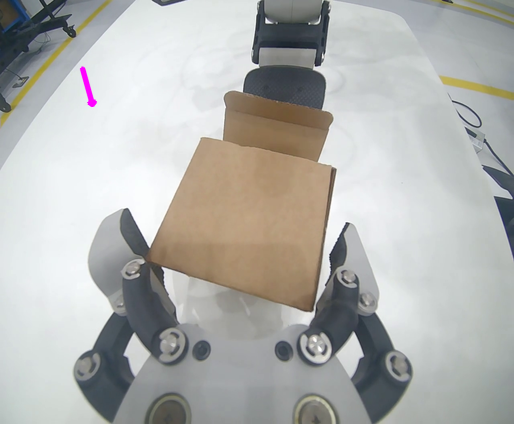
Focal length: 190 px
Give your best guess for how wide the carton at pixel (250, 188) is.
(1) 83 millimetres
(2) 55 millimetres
(1) 83 millimetres
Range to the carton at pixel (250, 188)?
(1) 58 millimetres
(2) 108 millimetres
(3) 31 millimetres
(2) 108 millimetres
